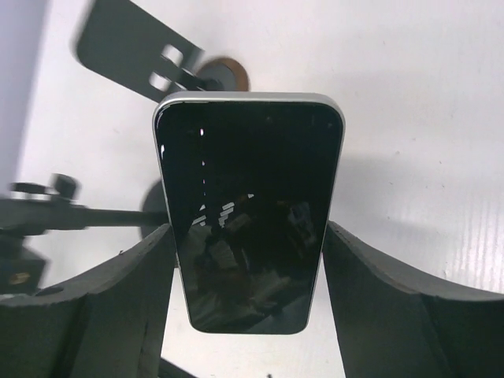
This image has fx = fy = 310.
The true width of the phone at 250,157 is 6.9 cm.
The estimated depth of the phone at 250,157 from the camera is 11.9 cm.
